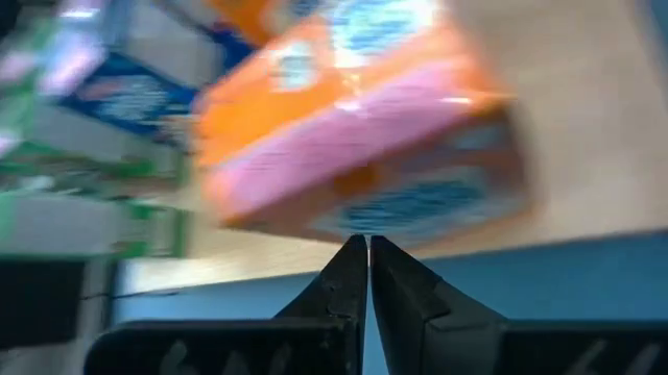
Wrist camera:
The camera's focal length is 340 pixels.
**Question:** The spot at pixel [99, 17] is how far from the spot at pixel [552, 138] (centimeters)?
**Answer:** About 22.2 centimeters.

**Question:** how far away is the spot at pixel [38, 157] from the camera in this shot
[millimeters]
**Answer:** About 234 millimeters.

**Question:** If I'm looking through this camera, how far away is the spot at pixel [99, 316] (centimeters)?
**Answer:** About 40.0 centimeters.

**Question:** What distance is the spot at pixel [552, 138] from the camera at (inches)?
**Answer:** About 6.2 inches.

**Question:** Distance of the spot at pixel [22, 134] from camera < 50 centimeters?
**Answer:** Yes.

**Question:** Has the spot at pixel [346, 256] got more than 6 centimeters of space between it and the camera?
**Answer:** Yes.

